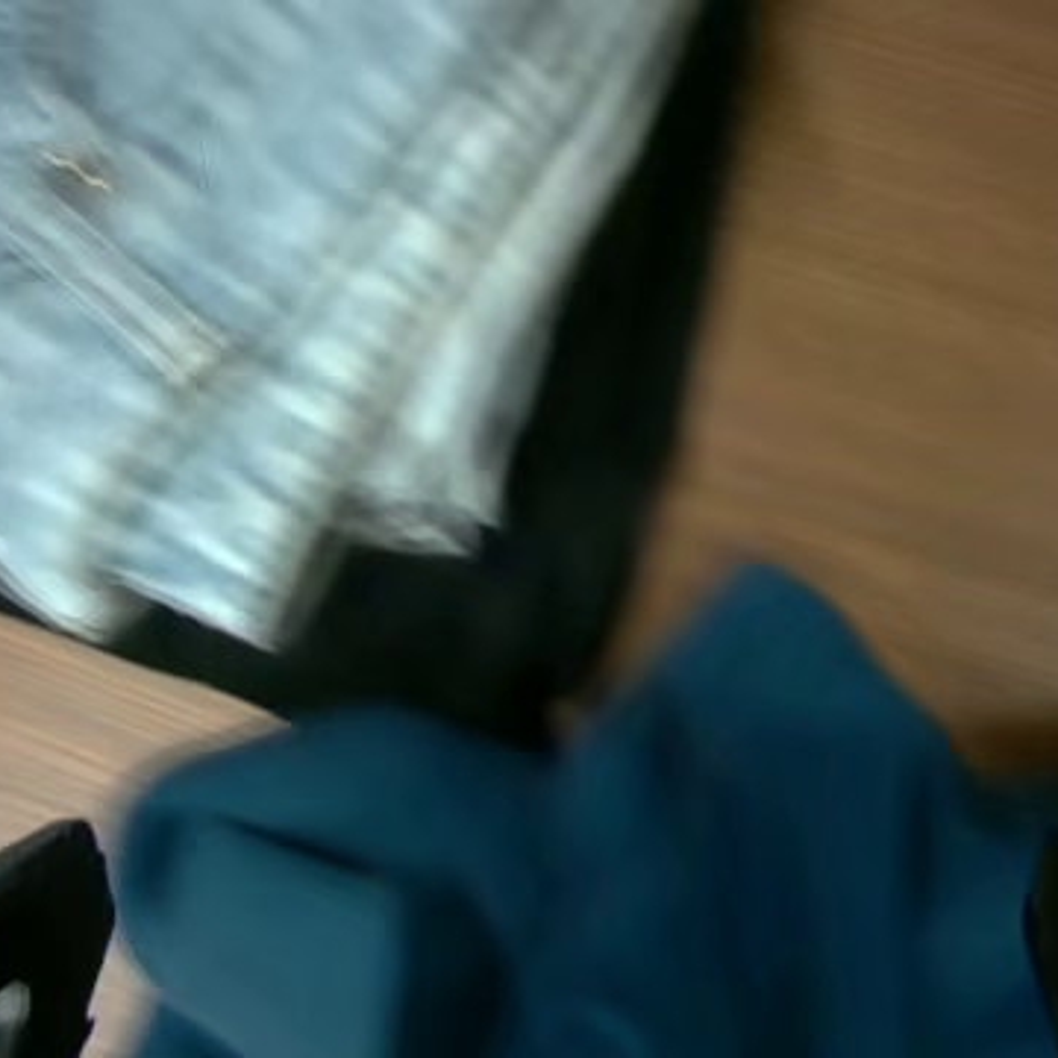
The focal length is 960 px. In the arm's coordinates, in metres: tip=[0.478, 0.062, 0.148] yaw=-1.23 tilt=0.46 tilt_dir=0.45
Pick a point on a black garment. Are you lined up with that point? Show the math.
Black garment: pixel (465, 636)
Where the gripper would land: (602, 657)
Gap right in the image: about -0.031 m
Gap up in the image: about 0.008 m
Image right, in the arm's axes = (cos(yaw), sin(yaw)) = (cos(-1.23), sin(-1.23)) = (0.334, -0.942)
Image up, in the arm's axes = (-sin(yaw), cos(yaw)) = (0.942, 0.334)
Move = gap right * image right + gap up * image up = -0.031 * (0.334, -0.942) + 0.008 * (0.942, 0.334) = (-0.003, 0.032) m
Goal = tip + move = (0.478, 0.062) + (-0.003, 0.032) = (0.475, 0.094) m
Distance to move = sqrt((-0.003)^2 + 0.032^2) = 0.032 m
Lined up (within 0.02 m)? 0.032 >= 0.02, so no
